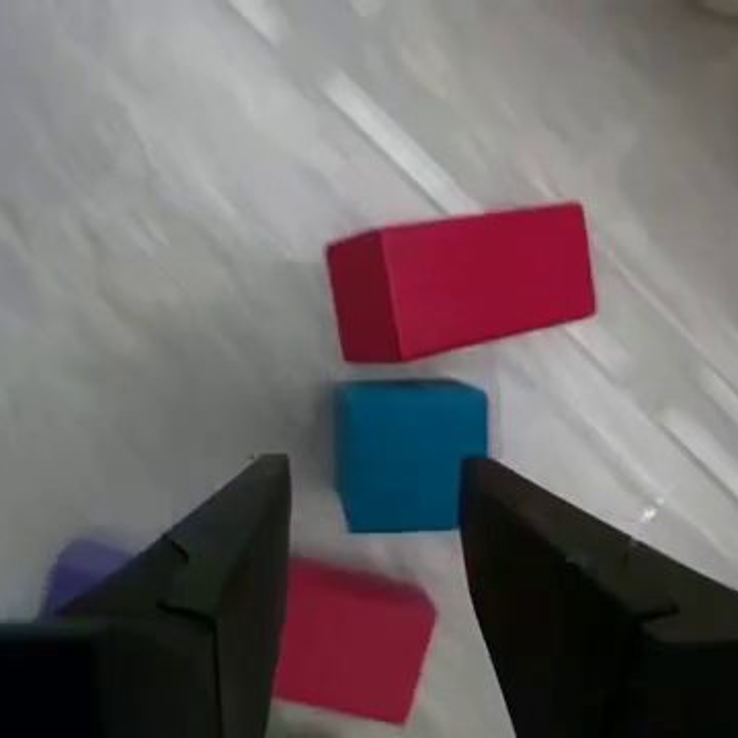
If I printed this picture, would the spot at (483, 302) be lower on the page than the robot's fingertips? No
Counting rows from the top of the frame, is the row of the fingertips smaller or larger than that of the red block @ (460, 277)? Larger
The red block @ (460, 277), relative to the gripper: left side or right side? Right
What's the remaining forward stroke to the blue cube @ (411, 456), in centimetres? 2.9 centimeters
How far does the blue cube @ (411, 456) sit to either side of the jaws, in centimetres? Right 0.9 centimeters
